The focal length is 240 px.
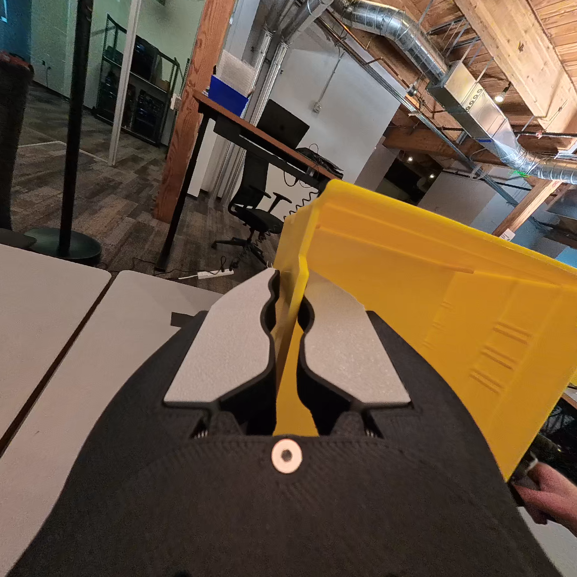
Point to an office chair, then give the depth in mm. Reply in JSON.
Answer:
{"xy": [253, 215], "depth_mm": 2397}

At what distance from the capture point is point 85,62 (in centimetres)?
112.9

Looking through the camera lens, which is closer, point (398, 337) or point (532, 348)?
point (398, 337)

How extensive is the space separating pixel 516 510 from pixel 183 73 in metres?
6.612

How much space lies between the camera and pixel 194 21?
4.307 m

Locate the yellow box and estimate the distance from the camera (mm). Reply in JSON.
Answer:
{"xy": [437, 312], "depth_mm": 242}

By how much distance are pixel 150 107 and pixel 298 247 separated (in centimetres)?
675.1

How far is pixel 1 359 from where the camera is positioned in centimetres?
35.2

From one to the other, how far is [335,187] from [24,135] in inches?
170.33

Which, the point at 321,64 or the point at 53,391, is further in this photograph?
the point at 321,64

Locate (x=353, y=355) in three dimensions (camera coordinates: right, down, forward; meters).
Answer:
(0.020, 0.021, 0.075)

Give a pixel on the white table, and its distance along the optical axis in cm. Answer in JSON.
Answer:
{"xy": [47, 312], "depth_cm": 44.3}

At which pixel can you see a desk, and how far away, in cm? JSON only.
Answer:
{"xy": [249, 134], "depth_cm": 150.2}

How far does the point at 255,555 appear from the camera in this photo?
3.8 cm

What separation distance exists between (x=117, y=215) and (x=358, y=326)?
277.6 cm

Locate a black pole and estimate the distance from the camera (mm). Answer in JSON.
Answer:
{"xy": [74, 125], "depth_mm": 1221}

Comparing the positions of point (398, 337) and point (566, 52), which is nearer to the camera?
point (398, 337)

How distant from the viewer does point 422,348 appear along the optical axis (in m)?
0.248

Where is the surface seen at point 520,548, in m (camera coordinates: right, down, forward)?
(0.039, 0.044, 0.041)

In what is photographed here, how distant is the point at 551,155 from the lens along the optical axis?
3.829 metres

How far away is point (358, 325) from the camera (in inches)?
3.42

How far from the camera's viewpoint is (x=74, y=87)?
45.42 inches
